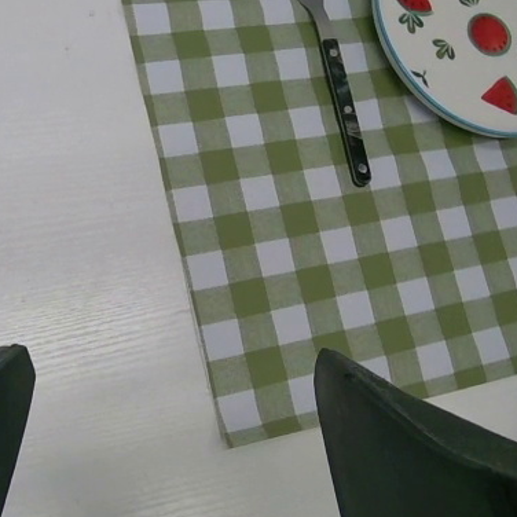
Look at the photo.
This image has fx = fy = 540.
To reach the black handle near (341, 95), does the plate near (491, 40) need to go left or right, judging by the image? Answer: left
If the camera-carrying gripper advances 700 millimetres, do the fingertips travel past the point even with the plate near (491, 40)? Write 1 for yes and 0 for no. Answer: 1
